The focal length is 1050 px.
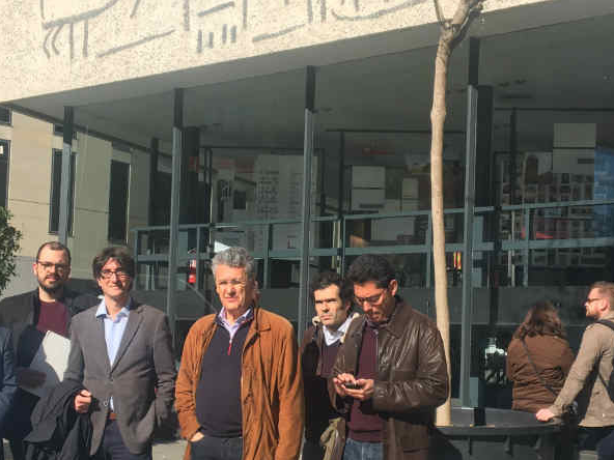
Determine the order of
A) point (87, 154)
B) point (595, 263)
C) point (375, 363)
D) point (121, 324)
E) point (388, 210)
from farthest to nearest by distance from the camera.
point (87, 154)
point (388, 210)
point (595, 263)
point (121, 324)
point (375, 363)

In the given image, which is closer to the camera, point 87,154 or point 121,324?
point 121,324

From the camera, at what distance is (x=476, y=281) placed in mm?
10392

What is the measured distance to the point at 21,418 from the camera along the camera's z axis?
5.72m

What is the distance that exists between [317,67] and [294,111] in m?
1.00

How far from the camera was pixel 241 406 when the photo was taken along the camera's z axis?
16.1 ft

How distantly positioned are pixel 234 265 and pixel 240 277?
7cm

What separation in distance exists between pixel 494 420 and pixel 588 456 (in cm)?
271

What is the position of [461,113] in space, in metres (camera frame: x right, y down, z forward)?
(1.92, -1.45, 13.13)

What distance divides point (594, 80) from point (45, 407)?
7.54 meters

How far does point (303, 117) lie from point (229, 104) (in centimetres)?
121

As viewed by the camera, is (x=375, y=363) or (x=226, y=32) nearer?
(x=375, y=363)

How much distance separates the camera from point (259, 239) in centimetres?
1257

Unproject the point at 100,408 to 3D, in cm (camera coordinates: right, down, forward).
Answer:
(-112, 97, 564)

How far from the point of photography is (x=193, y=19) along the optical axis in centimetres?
1170

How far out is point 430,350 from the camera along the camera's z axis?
15.4 feet

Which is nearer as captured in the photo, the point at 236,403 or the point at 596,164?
the point at 236,403

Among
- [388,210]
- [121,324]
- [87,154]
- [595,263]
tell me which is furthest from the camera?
[87,154]

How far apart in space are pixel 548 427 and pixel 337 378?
1999 millimetres

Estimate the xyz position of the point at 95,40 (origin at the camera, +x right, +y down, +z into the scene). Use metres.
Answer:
(-2.54, -2.27, 12.77)

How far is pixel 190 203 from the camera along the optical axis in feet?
44.7

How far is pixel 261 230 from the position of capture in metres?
12.6

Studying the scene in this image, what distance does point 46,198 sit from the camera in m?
34.1
